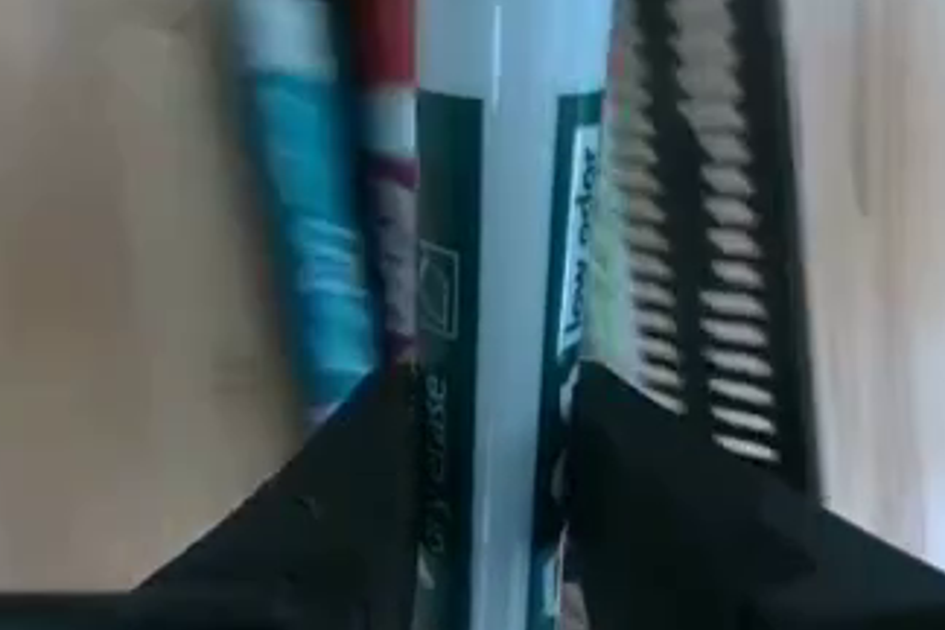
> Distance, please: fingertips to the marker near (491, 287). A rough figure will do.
3 cm
